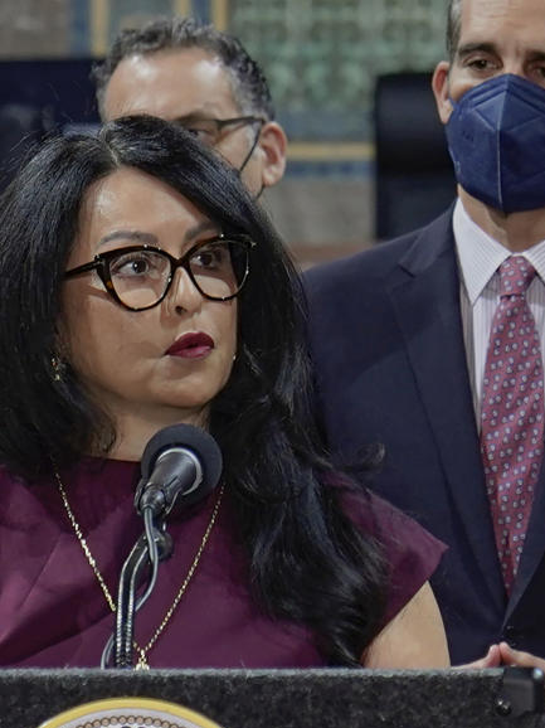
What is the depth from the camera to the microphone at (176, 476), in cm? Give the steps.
Opposite edges: (167, 427), (167, 516)
Physical size across the line of sight ≈ 6.4 cm
Size in pixels = 516 − 427 = 89 px
Focal length ≈ 4110 px
Depth = focal length × physical size ÷ size in pixels = 4110 × 6.4 ÷ 89 = 295.6 cm
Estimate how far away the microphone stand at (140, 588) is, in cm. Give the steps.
Opposite edges: (159, 510), (115, 669)
Physical size across the line of sight ≈ 11.3 cm
Size in pixels = √((159 − 115)² + (669 − 510)²) = 165 px
Depth = focal length × physical size ÷ size in pixels = 4110 × 11.3 ÷ 165 = 281.5 cm
